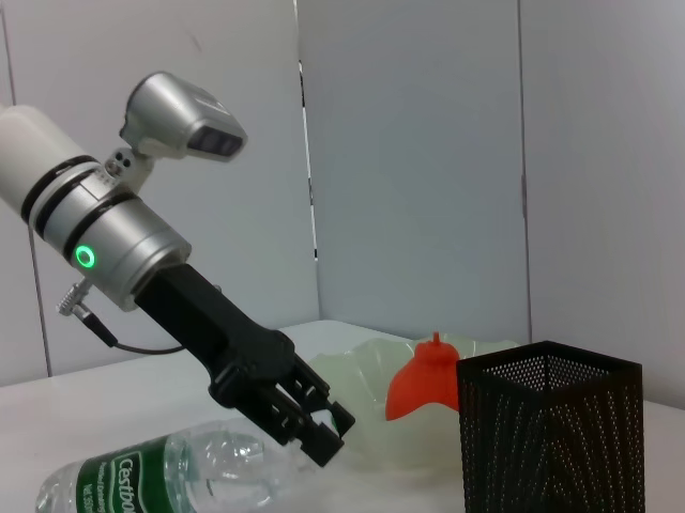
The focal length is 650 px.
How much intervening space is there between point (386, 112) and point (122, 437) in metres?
0.516

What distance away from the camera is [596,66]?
62.2 cm

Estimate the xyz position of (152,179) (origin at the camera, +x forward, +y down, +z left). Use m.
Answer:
(0.892, -0.108, 0.270)

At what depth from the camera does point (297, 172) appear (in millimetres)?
1013

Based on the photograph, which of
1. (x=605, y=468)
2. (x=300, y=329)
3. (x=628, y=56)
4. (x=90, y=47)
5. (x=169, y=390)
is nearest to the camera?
(x=605, y=468)

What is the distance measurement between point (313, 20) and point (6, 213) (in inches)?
19.58

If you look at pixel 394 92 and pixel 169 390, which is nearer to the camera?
pixel 169 390

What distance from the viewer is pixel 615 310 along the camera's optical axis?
0.641 metres

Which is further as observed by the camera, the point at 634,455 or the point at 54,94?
the point at 54,94

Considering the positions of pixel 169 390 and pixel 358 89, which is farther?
pixel 358 89

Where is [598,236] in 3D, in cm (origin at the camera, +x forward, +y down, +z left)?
(64.4, -2.1, -24.6)

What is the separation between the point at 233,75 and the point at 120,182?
1.866 ft

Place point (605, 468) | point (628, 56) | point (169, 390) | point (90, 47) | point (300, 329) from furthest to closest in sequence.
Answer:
point (300, 329) → point (90, 47) → point (169, 390) → point (628, 56) → point (605, 468)

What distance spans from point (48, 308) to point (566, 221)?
637 millimetres

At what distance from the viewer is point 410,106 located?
82.8 cm

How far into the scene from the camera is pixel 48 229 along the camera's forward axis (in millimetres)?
405

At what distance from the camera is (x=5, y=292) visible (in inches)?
31.81

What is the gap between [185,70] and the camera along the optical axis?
2.962 ft

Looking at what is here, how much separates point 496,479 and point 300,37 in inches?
31.39

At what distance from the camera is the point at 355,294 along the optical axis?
38.32 inches

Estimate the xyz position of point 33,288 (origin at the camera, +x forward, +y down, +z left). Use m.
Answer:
(0.824, 0.038, 0.398)

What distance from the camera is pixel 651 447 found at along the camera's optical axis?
0.499 meters

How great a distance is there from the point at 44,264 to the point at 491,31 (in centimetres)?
61.0
